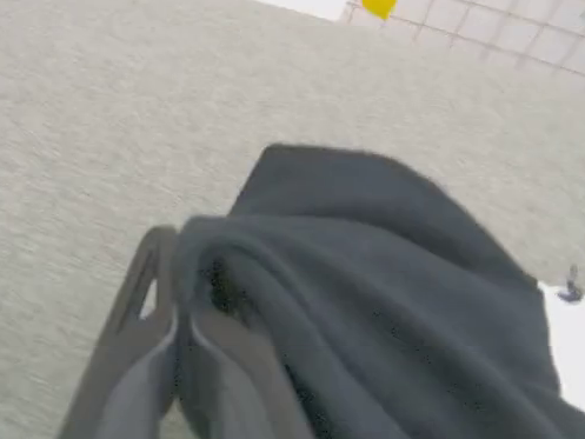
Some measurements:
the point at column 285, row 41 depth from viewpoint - 13.6 in
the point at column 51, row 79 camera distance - 10.7 in
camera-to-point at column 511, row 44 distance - 33.3 in
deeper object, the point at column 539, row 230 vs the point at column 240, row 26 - The point at column 240, row 26
